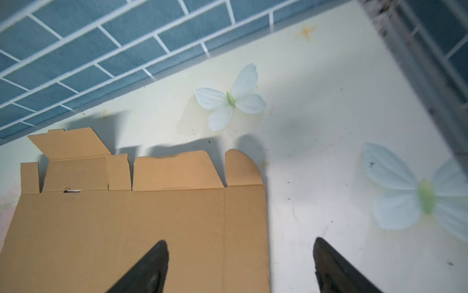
**Question:** To get my fingers lined up with the paper box at (78, 237), which way and how far do I move sideways (centimetres)? Spell it out.
**Answer:** Left: twenty-five centimetres.

**Question:** If I'm looking through this camera, how far away is the paper box at (78, 237) (centimetres)? Spell it out.
**Answer:** Twenty-six centimetres.

